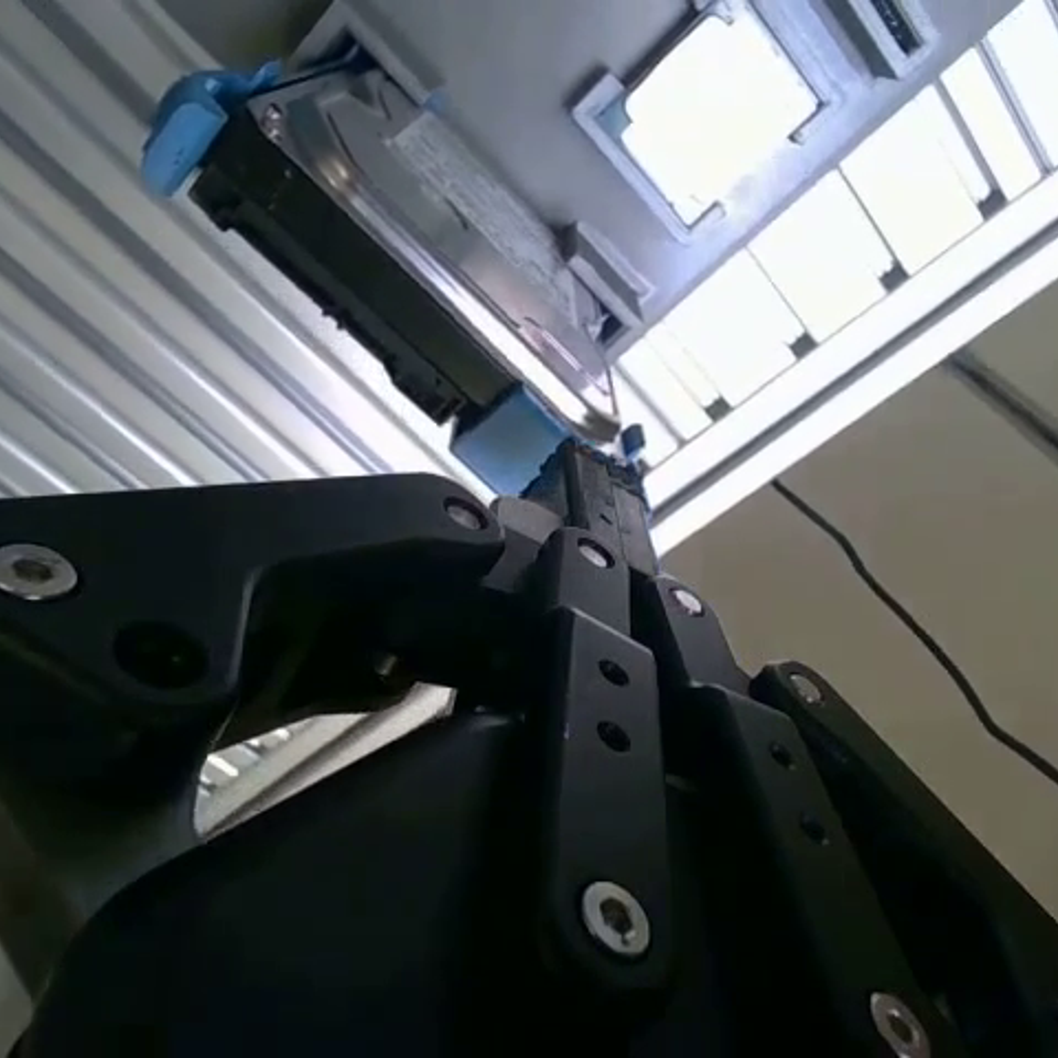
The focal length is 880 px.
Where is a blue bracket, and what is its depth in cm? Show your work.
Position in the image: (195, 109)
Endpoints: (171, 86), (219, 131)
Span in the image = √((219 - 171)² + (131 - 86)²) = 66 px
Real span ≈ 1.1 cm
Distance = focal length × real span / span in the image = 880 × 1.1 / 66 = 14.7 cm
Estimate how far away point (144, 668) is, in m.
0.073
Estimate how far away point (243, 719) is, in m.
0.090
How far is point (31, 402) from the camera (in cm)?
33.4
